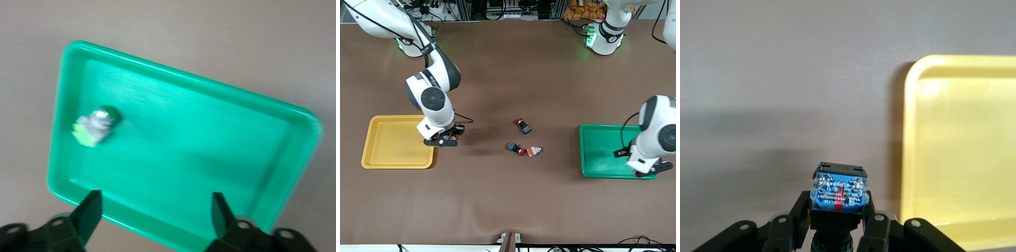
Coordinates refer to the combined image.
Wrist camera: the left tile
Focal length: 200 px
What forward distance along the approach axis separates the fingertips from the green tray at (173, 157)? Ignoring sideways offset, the green tray at (173, 157) is ahead of the fingertips along the tool axis by 13.5cm.
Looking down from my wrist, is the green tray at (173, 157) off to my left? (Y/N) N
